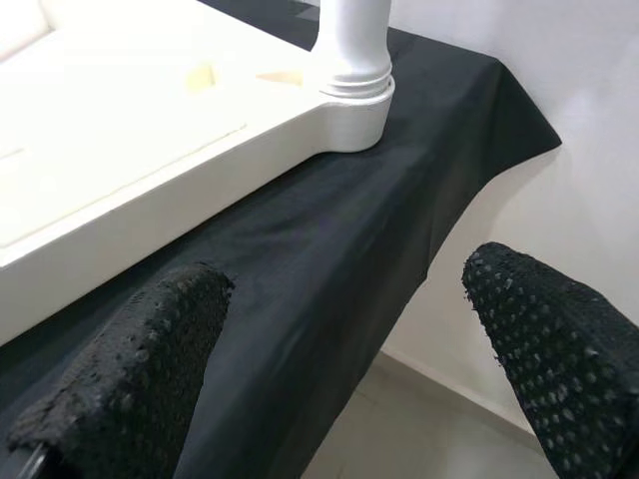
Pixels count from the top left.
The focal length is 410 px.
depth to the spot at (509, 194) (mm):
482
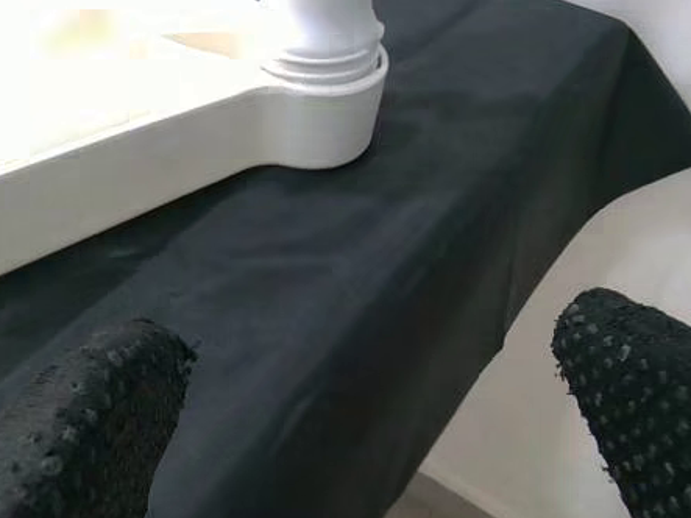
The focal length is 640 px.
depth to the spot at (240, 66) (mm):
297
